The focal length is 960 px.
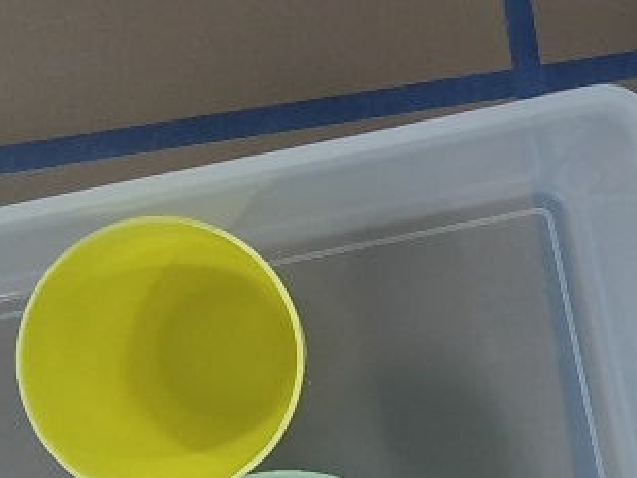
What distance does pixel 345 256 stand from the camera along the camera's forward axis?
0.340 m

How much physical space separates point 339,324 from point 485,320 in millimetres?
52

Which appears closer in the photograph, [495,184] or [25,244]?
[25,244]

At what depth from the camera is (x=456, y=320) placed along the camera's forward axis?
0.333 m

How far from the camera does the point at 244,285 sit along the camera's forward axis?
0.325m

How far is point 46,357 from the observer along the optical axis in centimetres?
27.5

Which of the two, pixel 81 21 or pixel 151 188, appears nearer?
pixel 151 188

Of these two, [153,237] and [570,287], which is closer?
[153,237]

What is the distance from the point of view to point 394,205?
0.327m

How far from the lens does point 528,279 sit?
0.332 metres

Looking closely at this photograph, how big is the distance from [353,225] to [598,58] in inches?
4.17

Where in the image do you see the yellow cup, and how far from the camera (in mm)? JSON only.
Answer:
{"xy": [157, 357], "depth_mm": 328}

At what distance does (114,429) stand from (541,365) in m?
0.144

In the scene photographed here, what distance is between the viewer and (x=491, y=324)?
0.332 metres

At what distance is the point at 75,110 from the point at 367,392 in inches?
5.75

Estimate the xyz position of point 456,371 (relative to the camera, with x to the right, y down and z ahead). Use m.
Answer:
(0.048, 0.047, 0.331)

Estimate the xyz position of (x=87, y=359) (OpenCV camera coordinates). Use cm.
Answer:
(-6.9, 3.7, 29.5)

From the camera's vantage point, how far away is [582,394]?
0.325 meters
